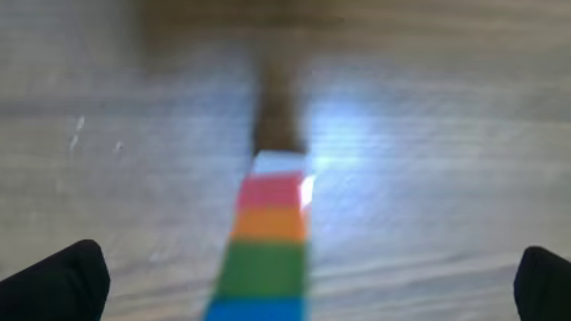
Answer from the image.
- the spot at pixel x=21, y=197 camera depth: 22.4 centimetres
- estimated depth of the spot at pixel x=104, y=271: 10.3 centimetres
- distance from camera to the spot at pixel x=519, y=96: 19.3 centimetres
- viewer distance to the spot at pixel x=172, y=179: 21.7 centimetres
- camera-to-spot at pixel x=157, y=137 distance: 20.9 centimetres
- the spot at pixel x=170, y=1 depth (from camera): 18.3 centimetres
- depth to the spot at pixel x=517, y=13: 17.8 centimetres
